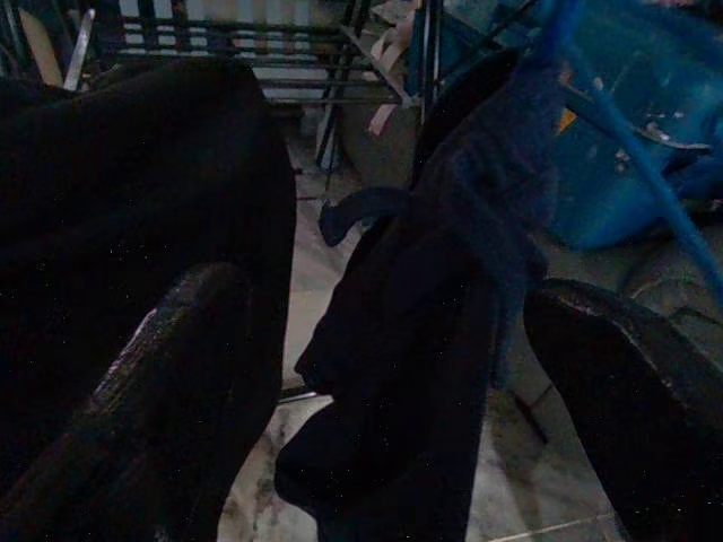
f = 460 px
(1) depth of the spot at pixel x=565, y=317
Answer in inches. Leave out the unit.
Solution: 3.4
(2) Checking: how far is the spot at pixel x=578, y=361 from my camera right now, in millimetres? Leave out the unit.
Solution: 83
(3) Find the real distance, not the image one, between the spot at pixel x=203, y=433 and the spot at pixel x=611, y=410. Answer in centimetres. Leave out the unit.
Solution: 6.6
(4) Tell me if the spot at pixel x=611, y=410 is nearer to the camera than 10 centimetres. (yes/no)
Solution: Yes.
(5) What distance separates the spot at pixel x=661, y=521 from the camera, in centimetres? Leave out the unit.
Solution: 6.5
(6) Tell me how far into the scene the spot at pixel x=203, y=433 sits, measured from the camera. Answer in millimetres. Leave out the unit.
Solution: 74
